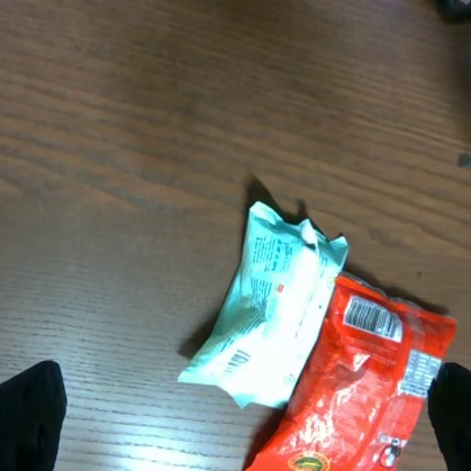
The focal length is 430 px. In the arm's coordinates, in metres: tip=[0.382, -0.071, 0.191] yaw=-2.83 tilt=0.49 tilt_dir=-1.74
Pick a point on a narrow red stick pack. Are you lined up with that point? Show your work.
Narrow red stick pack: at (347, 427)
Where the gripper would land: (170, 277)
Offset right in the picture ≈ 0.117 m
Offset up in the picture ≈ -0.101 m
Picture right, in the arm's axes = (cos(yaw), sin(yaw)) = (cos(-2.83), sin(-2.83)) = (-0.952, -0.307)
Picture up, in the arm's axes = (-sin(yaw), cos(yaw)) = (0.307, -0.952)
Move = offset right × picture right + offset up × picture up = 0.117 × (-0.952, -0.307) + (-0.101) × (0.307, -0.952) = (-0.142, 0.060) m
Target = tip + move = (0.382, -0.071) + (-0.142, 0.060) = (0.240, -0.011) m
Distance to move = √((-0.142)² + 0.060²) = 0.154 m
Lined up (within 0.02 m)? 0.154 ≥ 0.02, so no
